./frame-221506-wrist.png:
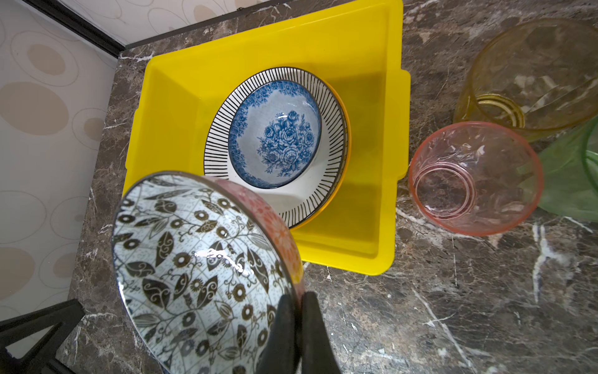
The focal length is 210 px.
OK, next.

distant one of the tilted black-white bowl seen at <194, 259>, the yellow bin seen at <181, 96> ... the yellow bin
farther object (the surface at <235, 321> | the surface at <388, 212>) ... the surface at <388, 212>
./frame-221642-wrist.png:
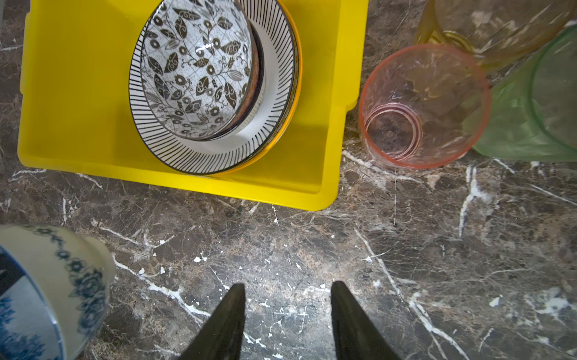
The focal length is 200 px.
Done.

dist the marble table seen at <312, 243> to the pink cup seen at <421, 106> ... 189 millimetres
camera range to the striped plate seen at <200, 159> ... 230 millimetres
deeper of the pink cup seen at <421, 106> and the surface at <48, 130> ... the surface at <48, 130>
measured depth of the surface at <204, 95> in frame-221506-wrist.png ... 391 millimetres
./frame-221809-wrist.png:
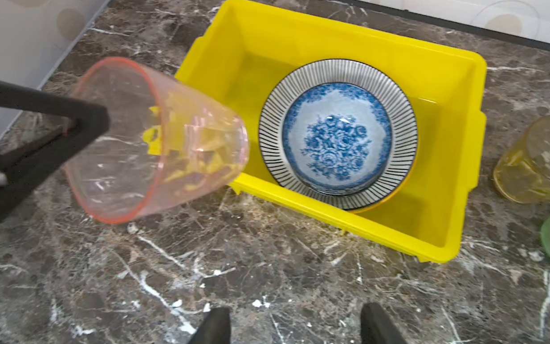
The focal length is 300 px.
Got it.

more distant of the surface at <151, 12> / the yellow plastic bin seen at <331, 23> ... the surface at <151, 12>
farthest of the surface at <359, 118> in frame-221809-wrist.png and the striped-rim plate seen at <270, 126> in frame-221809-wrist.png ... the striped-rim plate seen at <270, 126> in frame-221809-wrist.png
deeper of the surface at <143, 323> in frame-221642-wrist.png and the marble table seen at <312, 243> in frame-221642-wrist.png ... the surface at <143, 323> in frame-221642-wrist.png
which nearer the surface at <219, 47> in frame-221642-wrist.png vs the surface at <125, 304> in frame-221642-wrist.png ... the surface at <219, 47> in frame-221642-wrist.png
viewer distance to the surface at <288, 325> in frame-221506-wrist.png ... 73 millimetres
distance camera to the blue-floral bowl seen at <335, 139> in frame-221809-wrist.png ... 358 millimetres
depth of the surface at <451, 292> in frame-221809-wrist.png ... 356 millimetres
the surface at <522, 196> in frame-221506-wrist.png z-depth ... 159 millimetres
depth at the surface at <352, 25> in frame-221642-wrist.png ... 150 millimetres
